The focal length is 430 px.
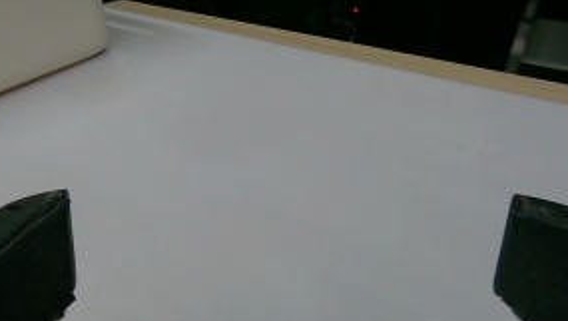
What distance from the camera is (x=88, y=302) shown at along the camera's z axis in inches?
7.84

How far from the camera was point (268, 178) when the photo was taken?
0.28 m

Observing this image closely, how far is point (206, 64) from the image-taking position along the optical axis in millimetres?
439

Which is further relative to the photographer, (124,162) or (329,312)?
(124,162)

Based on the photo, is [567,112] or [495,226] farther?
[567,112]

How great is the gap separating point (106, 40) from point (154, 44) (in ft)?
0.17

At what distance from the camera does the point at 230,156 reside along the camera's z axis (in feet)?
0.99

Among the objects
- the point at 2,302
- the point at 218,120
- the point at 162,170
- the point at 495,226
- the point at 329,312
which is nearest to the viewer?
the point at 2,302

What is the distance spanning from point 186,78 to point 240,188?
0.18 meters

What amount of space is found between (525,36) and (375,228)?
55.29 inches

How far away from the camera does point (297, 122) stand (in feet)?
1.11

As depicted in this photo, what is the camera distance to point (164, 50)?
472 millimetres

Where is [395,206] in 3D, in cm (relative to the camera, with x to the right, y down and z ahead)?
(6.4, 2.7, 25.9)

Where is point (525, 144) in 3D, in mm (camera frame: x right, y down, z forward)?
(164, -11, 314)

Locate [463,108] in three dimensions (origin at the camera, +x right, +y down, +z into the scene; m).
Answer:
(0.140, -0.041, 0.357)

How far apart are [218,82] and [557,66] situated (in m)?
1.39

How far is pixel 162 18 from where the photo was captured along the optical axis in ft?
1.87

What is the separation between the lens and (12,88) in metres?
0.39

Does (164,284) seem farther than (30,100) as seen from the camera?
No

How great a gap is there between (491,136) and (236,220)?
0.642 ft

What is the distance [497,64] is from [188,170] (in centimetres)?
144.1

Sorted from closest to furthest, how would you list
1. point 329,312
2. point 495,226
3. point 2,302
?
point 2,302, point 329,312, point 495,226

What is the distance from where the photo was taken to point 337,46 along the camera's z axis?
19.21 inches
